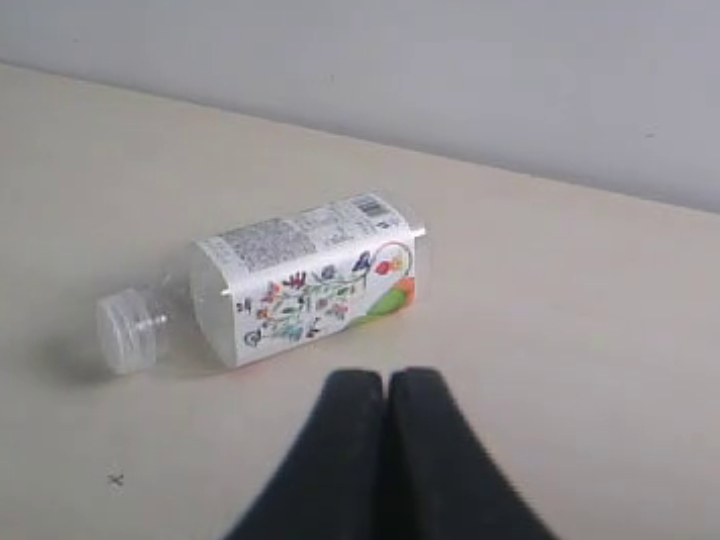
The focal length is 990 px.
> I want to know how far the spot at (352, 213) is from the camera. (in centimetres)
56.4 centimetres.
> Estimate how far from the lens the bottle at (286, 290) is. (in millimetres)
524 millimetres.
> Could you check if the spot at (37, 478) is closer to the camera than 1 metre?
Yes.
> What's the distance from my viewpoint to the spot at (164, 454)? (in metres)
0.493 metres.
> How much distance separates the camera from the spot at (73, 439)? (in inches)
19.7 inches.
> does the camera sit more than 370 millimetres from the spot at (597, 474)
Yes.
